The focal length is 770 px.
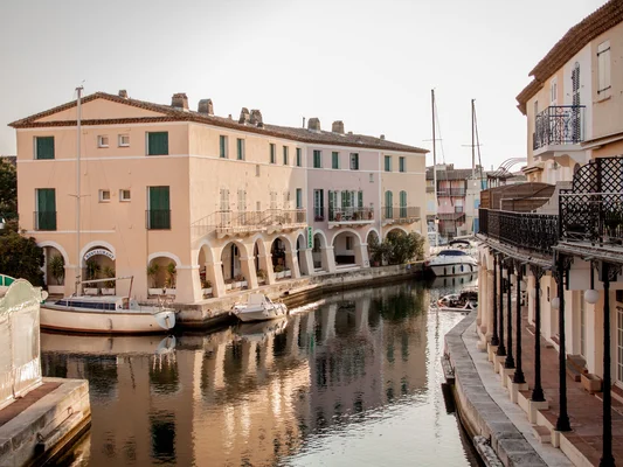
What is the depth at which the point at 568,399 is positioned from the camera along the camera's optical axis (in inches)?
639

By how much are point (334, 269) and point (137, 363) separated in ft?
87.5

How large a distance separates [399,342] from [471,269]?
2935cm

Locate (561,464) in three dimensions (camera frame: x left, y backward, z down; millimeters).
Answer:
(-4291, -13178, 3960)

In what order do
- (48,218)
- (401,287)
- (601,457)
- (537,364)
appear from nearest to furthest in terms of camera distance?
(601,457) → (537,364) → (48,218) → (401,287)

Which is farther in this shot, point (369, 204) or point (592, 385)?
point (369, 204)

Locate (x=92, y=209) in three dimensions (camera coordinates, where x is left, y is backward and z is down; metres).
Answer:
(11.00, -38.71, -1.21)

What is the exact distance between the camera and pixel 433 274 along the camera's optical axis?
58.5 meters

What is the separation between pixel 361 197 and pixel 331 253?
5980 millimetres

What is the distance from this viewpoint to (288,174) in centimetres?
4994

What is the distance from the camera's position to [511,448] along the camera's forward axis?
14281 mm

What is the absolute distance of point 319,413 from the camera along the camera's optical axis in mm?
21437

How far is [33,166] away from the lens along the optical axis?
131ft

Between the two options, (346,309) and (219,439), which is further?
(346,309)

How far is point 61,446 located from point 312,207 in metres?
36.6

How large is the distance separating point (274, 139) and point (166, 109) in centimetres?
1064

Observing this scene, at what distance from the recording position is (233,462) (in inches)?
686

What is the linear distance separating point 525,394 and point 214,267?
24.1 metres

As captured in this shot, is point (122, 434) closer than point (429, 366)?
Yes

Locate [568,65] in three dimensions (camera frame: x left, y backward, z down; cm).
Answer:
(-692, -2067, -451)

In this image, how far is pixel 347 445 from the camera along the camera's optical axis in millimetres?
18592

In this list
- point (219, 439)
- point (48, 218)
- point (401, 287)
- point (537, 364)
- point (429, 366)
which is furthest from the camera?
point (401, 287)

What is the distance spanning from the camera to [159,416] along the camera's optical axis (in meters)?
21.3
